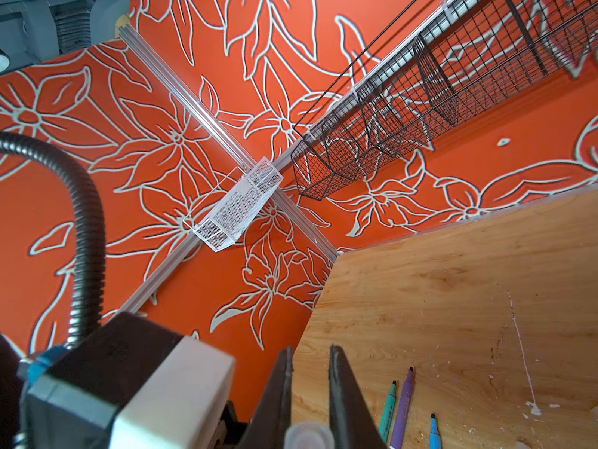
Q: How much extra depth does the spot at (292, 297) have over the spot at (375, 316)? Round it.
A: Approximately 25 cm
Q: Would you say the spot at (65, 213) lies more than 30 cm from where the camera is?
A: Yes
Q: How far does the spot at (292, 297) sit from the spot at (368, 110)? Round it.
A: Approximately 59 cm
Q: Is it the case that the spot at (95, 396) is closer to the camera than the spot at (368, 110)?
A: Yes
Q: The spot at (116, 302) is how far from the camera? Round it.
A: Approximately 59 cm
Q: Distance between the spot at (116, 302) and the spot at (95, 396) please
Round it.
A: Approximately 65 cm
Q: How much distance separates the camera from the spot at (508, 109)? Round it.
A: Approximately 44 cm
